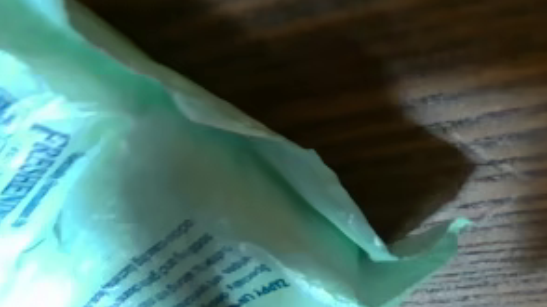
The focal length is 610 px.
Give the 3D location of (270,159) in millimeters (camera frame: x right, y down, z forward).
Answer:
(0, 1, 89)

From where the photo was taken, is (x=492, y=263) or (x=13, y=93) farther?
(x=492, y=263)

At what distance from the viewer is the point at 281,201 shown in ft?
0.292

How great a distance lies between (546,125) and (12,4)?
0.241 ft

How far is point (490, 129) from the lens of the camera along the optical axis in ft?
0.287

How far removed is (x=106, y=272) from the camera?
0.091 meters

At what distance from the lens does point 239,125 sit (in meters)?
0.085

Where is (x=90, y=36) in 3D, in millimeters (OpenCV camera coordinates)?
(-22, -15, 82)

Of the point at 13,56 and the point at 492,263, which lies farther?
the point at 492,263

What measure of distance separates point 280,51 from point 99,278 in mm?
41

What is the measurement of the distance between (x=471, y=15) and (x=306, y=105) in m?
0.028

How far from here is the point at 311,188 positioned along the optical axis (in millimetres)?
90

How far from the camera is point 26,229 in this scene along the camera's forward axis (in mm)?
92

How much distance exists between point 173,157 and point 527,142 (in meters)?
0.052

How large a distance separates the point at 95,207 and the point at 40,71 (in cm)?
1.9

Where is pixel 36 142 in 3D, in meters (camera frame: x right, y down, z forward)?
(-0.029, -0.001, 0.084)

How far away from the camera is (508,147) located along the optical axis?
0.088m

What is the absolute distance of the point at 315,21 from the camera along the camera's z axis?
8.4cm

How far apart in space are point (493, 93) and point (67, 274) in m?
0.066

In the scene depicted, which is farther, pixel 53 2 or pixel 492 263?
pixel 492 263

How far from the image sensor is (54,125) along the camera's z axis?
82 millimetres
